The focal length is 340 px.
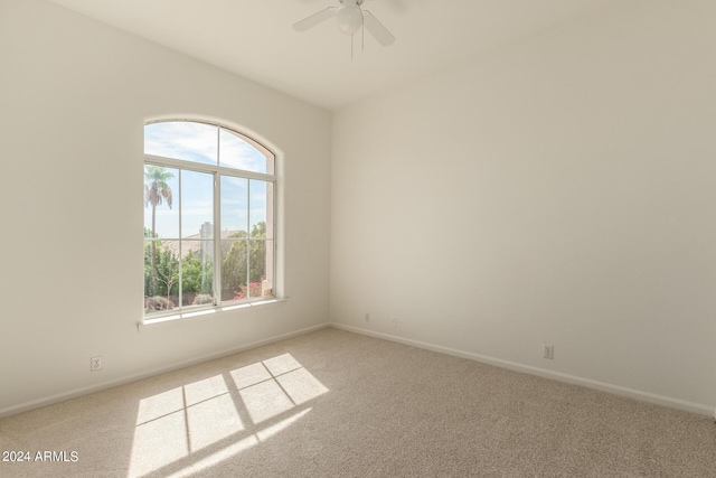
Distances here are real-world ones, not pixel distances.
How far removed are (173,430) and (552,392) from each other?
2.82 m

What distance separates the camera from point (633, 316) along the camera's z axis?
8.73ft

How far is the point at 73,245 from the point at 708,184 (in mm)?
4705

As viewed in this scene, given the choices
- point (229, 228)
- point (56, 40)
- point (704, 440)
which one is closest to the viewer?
point (704, 440)

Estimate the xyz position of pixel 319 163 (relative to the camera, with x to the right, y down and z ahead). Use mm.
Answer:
(-525, -1020, 4629)

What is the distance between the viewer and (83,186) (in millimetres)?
2688

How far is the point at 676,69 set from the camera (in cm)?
249

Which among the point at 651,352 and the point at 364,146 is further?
the point at 364,146

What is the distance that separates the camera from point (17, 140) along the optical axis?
2.40 metres

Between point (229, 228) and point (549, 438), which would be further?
point (229, 228)

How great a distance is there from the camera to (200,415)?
2.39 m

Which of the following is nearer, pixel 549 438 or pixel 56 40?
pixel 549 438

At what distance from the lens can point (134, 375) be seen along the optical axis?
2.95 meters

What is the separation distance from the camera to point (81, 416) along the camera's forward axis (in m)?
2.36

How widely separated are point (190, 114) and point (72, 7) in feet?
3.49

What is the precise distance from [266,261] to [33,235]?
7.12 ft

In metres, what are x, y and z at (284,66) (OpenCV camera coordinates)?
(-0.76, -1.79, 3.53)

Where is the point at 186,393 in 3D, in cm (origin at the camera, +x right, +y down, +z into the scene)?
(-138, 124, 273)

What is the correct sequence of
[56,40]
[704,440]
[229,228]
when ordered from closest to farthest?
[704,440] < [56,40] < [229,228]

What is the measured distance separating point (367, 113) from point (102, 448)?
4026mm

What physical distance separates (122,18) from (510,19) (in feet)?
10.4

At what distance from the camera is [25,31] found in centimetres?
243

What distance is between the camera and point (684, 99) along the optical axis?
2463 mm
